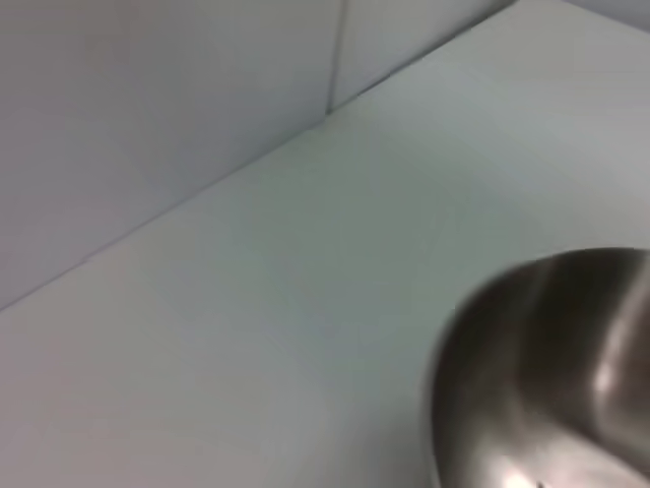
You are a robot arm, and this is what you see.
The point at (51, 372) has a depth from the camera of 33cm.
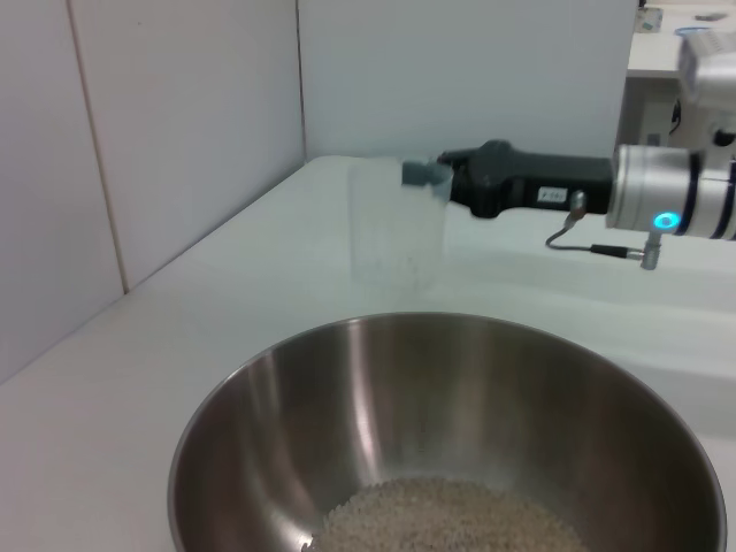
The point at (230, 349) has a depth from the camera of 53cm.
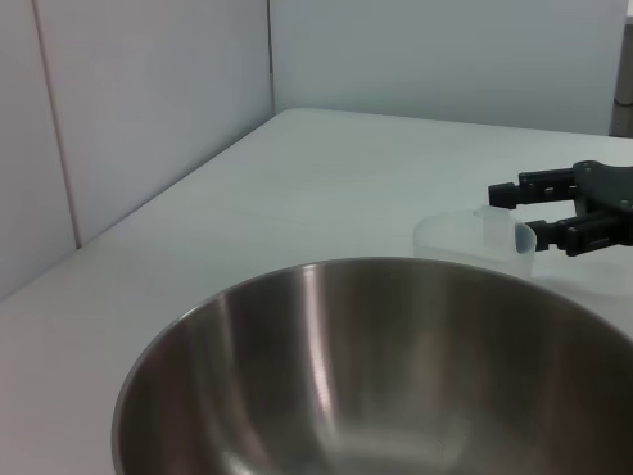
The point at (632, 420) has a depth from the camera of 33cm.
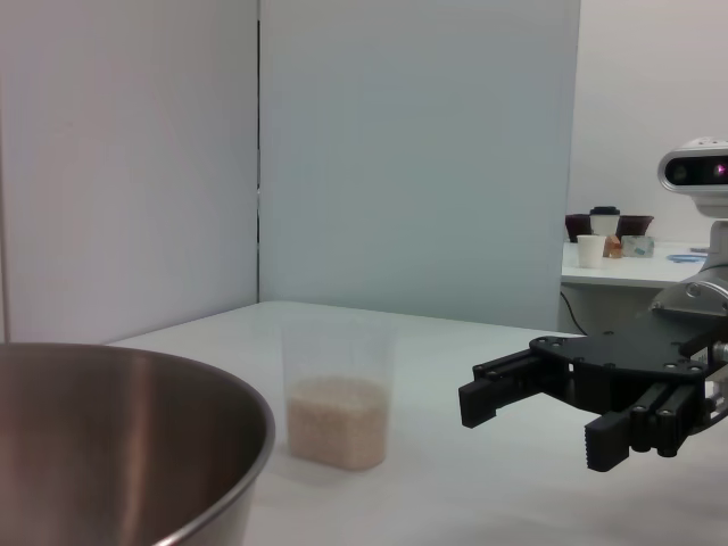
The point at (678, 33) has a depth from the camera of 233cm.
